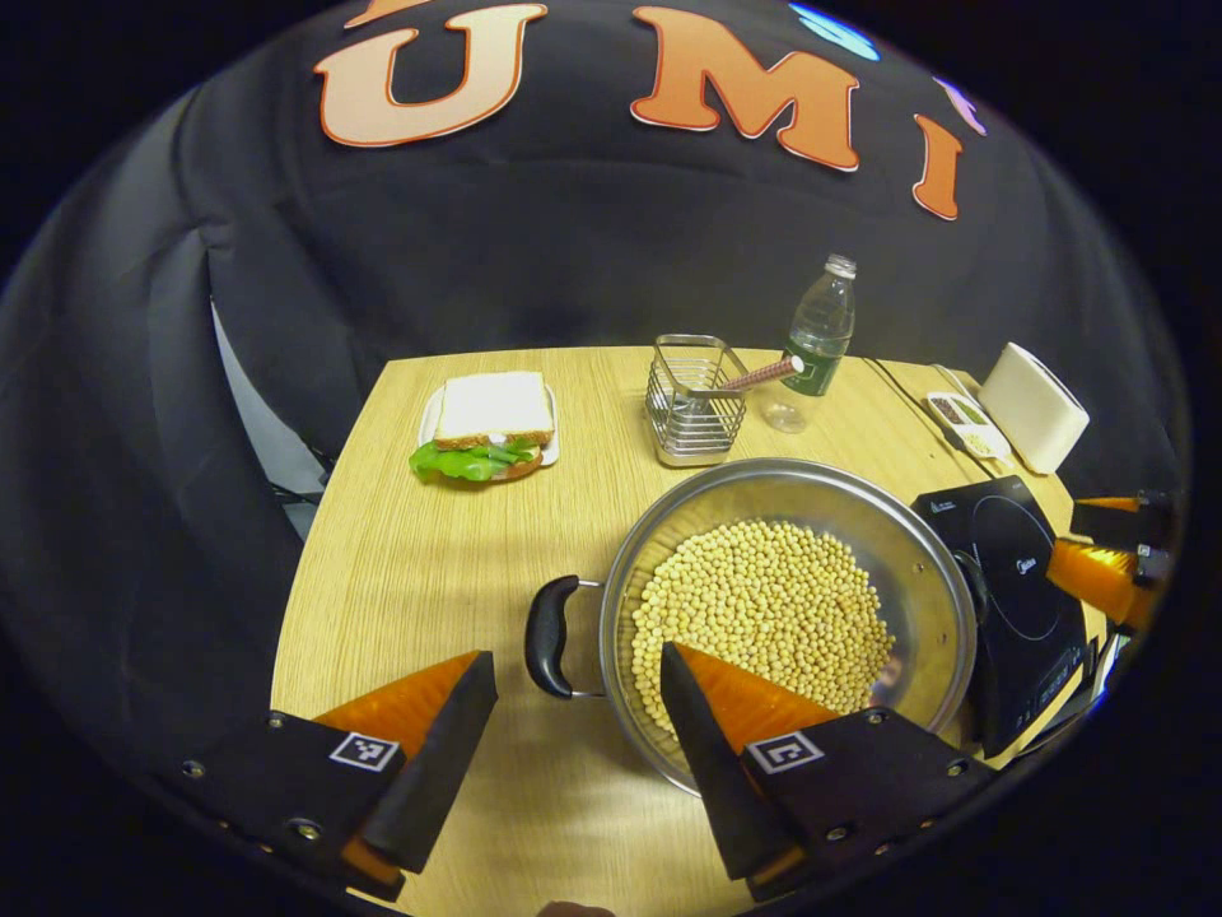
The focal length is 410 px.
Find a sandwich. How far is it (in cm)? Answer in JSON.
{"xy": [494, 431], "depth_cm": 29.8}
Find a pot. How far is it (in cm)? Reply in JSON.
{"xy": [810, 494], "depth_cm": 26.2}
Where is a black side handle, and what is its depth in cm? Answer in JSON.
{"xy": [545, 625], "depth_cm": 18.2}
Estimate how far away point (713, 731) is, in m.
0.081
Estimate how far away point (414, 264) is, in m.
0.451
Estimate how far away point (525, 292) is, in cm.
50.7
